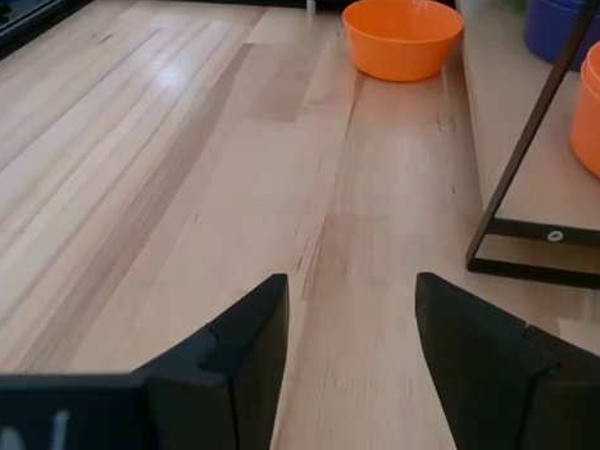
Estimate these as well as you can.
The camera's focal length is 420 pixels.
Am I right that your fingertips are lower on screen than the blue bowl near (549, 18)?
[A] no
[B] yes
[B] yes
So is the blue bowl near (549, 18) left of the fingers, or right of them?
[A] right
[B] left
[A] right
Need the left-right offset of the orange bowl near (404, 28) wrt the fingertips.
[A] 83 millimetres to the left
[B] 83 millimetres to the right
[B] 83 millimetres to the right
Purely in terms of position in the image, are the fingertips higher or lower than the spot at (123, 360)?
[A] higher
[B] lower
[A] higher
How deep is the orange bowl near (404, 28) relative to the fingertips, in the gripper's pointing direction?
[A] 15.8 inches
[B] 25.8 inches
[A] 15.8 inches
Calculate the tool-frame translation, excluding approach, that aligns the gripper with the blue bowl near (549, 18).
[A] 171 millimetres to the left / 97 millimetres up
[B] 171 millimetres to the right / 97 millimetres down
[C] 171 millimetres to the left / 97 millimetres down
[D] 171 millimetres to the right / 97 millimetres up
[D] 171 millimetres to the right / 97 millimetres up
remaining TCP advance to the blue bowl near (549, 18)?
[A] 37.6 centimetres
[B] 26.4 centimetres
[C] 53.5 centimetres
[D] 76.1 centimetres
[B] 26.4 centimetres
